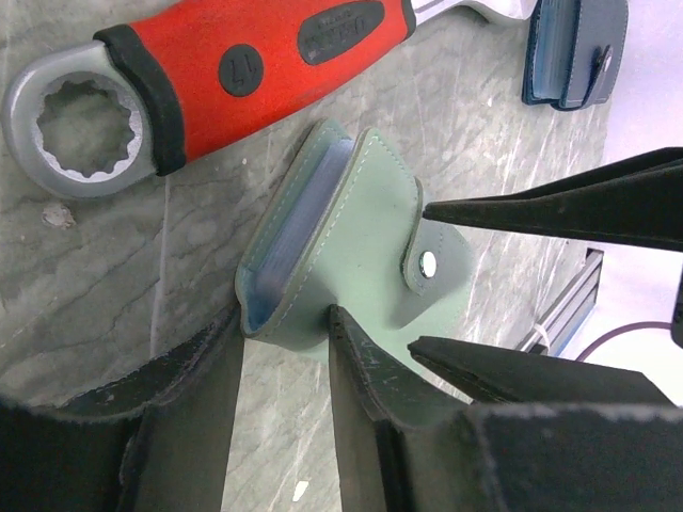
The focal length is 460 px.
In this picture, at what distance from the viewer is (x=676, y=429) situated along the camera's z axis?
0.04 m

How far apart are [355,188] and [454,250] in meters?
0.07

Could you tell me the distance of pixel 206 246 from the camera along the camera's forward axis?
13.6 centimetres

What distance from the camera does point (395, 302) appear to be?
0.17m

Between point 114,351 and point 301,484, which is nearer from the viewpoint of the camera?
point 114,351

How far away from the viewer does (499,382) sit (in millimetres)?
138

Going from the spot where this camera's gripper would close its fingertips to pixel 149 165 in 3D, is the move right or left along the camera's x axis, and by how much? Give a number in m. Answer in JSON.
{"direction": "left", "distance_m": 0.027}

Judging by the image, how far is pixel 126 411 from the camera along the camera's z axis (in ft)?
0.21

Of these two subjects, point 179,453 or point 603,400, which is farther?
point 603,400

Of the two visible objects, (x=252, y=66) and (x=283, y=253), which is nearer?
(x=252, y=66)

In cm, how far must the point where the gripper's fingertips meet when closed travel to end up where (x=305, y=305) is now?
1.4

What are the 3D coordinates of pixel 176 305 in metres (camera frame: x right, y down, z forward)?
(-0.049, 0.015, 0.132)

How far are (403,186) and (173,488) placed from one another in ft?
0.38

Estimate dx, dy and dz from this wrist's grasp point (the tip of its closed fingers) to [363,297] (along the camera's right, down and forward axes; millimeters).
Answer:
(26, -5, 7)

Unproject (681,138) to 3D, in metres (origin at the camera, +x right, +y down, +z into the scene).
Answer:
(0.319, -0.111, 0.459)

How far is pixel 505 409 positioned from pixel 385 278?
12.7 cm

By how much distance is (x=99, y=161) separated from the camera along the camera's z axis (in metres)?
0.11

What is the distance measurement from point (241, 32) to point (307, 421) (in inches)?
6.00

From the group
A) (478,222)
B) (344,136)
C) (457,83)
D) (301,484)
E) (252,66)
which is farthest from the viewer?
(457,83)

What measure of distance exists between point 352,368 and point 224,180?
0.07m

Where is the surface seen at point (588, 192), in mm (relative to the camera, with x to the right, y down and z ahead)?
(58, -15, 113)

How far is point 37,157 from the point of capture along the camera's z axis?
8.7 centimetres

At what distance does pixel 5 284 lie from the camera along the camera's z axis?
3.79 inches

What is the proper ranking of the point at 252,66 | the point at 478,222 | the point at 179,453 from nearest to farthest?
the point at 179,453 → the point at 252,66 → the point at 478,222

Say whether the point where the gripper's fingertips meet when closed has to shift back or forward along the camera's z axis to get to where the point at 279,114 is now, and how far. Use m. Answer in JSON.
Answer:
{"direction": "back", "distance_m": 0.019}

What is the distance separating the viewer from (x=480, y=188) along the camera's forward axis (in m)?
0.27

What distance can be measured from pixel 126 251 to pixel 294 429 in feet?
0.36
